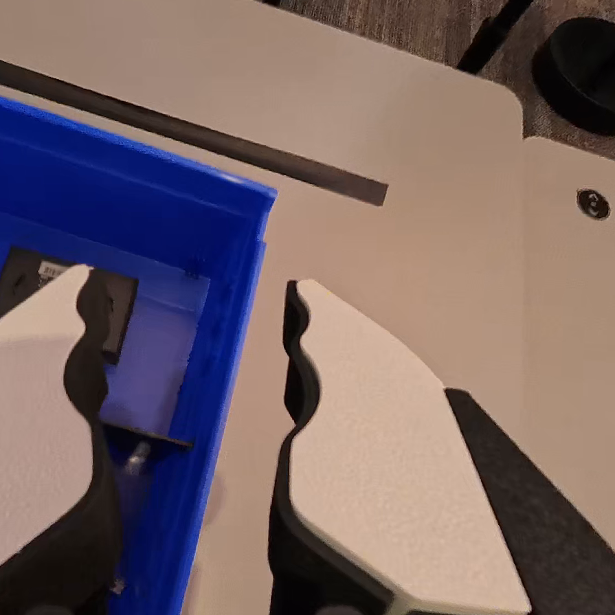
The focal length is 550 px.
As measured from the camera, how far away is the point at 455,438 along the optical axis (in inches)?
3.45

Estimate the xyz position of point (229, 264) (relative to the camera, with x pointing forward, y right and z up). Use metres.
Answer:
(0.339, -0.051, 0.026)

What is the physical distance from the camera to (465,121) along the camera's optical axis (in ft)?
1.777

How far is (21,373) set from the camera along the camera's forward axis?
0.276 ft

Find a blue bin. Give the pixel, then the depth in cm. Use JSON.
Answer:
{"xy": [79, 134], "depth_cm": 28.2}

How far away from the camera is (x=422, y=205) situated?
0.486 meters

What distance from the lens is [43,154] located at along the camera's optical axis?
0.972 feet

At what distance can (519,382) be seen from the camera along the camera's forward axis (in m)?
0.449

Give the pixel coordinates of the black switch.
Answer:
(118, 324)

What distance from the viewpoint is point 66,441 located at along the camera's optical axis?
0.074 meters

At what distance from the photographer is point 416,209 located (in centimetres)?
48.1

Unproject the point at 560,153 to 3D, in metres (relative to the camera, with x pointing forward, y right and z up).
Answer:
(0.618, 0.239, 0.151)
